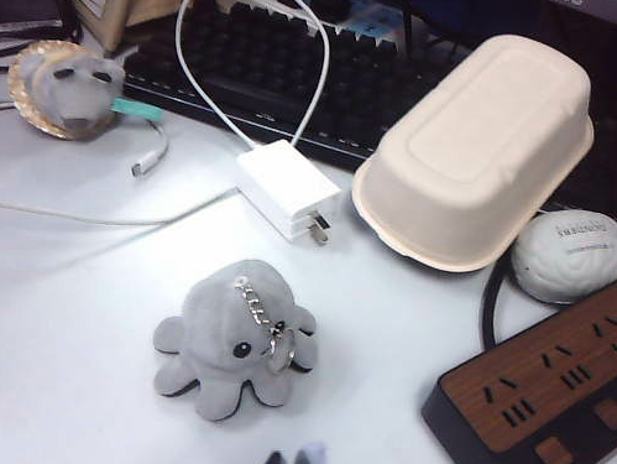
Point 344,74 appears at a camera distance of 0.460 m.
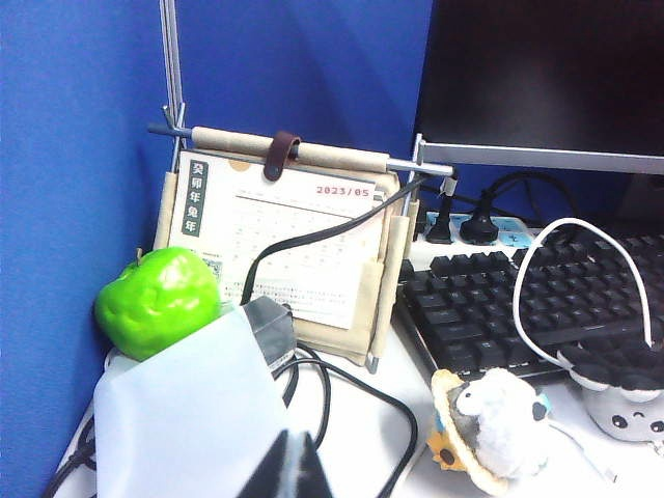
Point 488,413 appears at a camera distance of 0.254 m.
